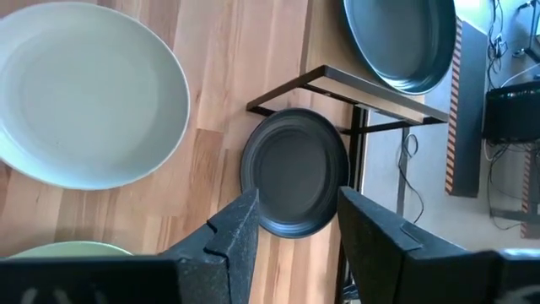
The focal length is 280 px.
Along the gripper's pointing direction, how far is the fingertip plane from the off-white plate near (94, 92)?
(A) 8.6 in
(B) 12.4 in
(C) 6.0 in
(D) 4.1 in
(A)
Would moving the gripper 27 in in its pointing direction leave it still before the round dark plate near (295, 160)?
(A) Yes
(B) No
(B)
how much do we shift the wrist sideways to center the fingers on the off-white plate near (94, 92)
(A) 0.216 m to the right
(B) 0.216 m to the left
(B)
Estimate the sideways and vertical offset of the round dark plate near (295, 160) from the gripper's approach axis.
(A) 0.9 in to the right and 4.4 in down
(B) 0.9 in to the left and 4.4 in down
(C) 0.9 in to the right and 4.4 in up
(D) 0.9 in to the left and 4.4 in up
(A)
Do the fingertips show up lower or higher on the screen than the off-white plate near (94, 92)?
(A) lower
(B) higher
(A)
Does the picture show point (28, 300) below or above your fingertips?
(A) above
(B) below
(B)
